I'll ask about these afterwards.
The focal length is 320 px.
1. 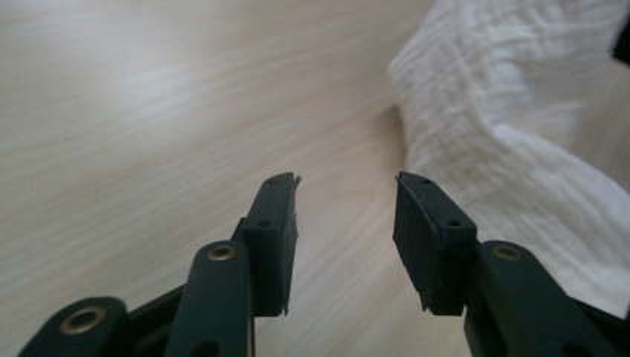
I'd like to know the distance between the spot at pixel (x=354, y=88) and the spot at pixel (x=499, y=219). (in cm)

about 13.9 cm

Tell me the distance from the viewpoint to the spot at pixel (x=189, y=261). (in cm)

about 14.7 cm

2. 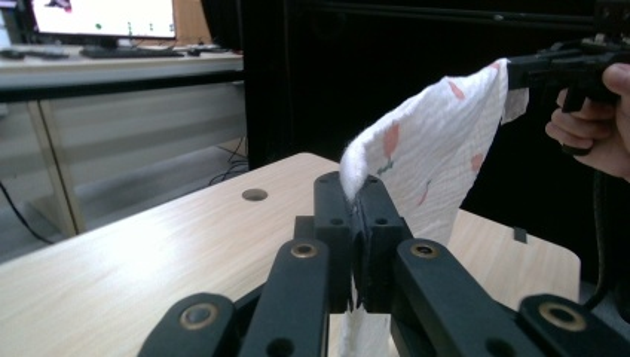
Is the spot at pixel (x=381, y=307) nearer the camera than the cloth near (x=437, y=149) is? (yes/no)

yes

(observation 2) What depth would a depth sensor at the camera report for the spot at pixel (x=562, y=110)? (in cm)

about 30.2 cm

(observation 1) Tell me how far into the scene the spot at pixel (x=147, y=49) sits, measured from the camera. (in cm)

about 23.3 cm

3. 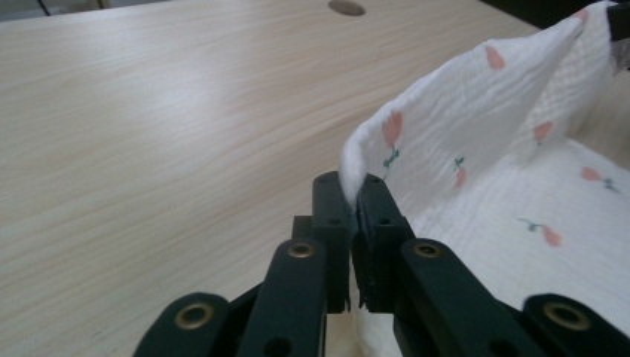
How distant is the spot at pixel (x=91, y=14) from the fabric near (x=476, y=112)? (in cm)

about 35.0 cm

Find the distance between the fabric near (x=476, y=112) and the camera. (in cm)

about 18.8 cm

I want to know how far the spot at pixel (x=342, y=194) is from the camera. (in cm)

about 9.6 cm

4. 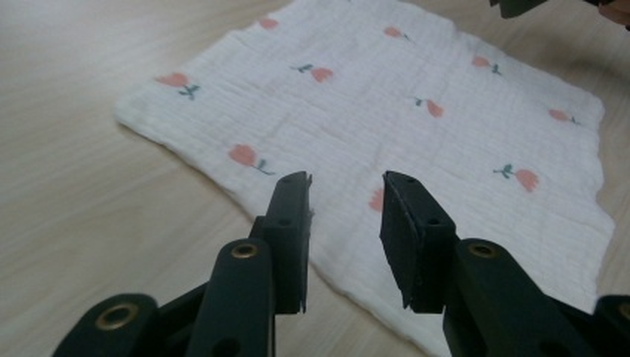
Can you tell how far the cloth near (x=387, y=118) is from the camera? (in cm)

about 22.3 cm

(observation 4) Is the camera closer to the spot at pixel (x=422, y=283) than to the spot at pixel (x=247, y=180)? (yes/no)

yes

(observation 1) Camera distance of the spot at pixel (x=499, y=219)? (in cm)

about 19.0 cm

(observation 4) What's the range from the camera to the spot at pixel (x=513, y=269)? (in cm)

about 6.4 cm

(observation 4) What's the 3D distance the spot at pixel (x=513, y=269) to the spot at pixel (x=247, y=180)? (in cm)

about 13.6 cm

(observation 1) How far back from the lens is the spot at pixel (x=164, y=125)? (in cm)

about 19.3 cm

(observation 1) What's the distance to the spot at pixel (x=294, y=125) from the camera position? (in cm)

about 21.5 cm

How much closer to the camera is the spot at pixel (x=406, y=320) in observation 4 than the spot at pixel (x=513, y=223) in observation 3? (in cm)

6.4 cm

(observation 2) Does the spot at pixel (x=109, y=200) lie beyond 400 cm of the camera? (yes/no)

no

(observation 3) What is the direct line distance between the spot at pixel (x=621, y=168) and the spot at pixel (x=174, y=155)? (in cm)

about 34.9 cm

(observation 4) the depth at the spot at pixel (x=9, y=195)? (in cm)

about 14.9 cm

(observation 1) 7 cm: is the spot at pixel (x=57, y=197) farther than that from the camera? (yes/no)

yes

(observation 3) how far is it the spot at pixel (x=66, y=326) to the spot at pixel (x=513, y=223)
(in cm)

about 25.1 cm

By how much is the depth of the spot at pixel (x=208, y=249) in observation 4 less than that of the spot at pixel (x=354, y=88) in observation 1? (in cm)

10.4 cm

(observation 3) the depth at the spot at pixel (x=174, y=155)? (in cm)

about 20.9 cm

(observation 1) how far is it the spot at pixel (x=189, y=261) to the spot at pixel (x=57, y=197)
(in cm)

about 7.2 cm

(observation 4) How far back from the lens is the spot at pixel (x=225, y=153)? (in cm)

about 18.3 cm

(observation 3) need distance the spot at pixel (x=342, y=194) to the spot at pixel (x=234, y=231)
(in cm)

about 10.3 cm

